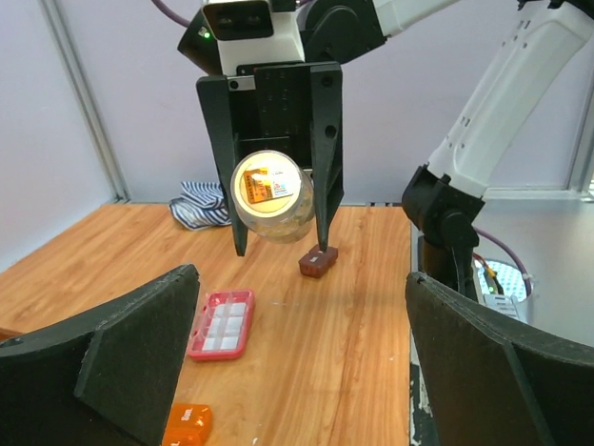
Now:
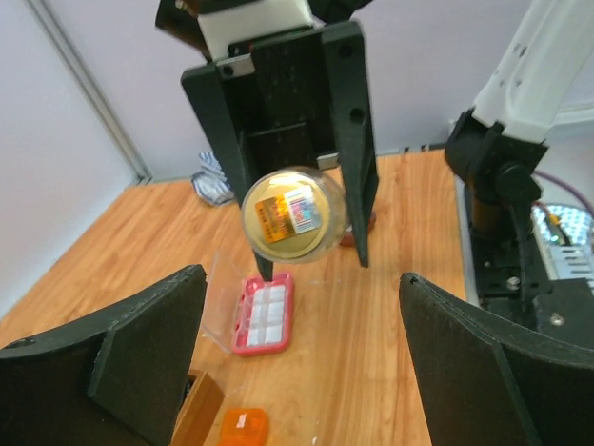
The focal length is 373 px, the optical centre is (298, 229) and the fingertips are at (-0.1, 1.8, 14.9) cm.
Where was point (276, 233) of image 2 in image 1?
[257, 195]
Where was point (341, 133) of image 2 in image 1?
[316, 143]
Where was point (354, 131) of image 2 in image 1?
[327, 142]
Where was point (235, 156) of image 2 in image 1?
[229, 150]
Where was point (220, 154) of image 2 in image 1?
[217, 147]
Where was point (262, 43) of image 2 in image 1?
[264, 67]
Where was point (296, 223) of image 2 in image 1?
[274, 189]
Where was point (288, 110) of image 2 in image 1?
[277, 123]
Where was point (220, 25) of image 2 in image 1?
[233, 50]
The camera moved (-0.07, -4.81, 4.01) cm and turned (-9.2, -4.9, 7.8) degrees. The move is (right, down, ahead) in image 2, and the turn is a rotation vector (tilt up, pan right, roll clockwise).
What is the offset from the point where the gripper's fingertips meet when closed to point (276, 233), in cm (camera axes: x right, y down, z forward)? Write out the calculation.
In image 1: (257, 195)
Lens distortion: small
Without the rotation = (257, 195) rotated by (9.2, 4.9, -7.8) degrees = (280, 138)
Disparity in y = 138 - 233 = -95 px
Pixels from centre = 138 - 229 = -91 px
Depth = (focal length * move down - pixels from centre * move ahead) / disparity = (373 * (-4.81) - (-91) * 4.01) / (-95) = (-1794.13 - (-364.91)) / (-95) = -1429.22 / (-95) = 15.0 cm
Right of the camera = (x - centre x) * depth / focal length = (276 - 298) * 15.0 / 373 = -0.9 cm
Down from the camera = (y - centre y) * depth / focal length = (233 - 229) * 15.0 / 373 = 0.2 cm
Offset = (right, down, depth) - fingertips = (-0.9, 0.2, 15.0) - (-0.1, 1.8, 14.9) = (-0.8, -1.6, 0.1) cm
Between the fingers? maybe
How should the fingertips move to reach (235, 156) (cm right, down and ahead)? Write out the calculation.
In image 1: (229, 150)
Lens distortion: small
Without the rotation = (229, 150) rotated by (9.2, 4.9, -7.8) degrees = (245, 95)
Disparity in y = 95 - 156 = -61 px
Pixels from centre = 95 - 229 = -134 px
Depth = (focal length * move down - pixels from centre * move ahead) / disparity = (373 * (-4.81) - (-134) * 4.01) / (-61) = (-1794.13 - (-537.34)) / (-61) = -1256.79 / (-61) = 20.6 cm
Right of the camera = (x - centre x) * depth / focal length = (235 - 298) * 20.6 / 373 = -3.5 cm
Down from the camera = (y - centre y) * depth / focal length = (156 - 229) * 20.6 / 373 = -4.0 cm
Offset = (right, down, depth) - fingertips = (-3.5, -4.0, 20.6) - (-0.1, 1.8, 14.9) = (-3.4, -5.8, 5.7) cm
Between the fingers? no
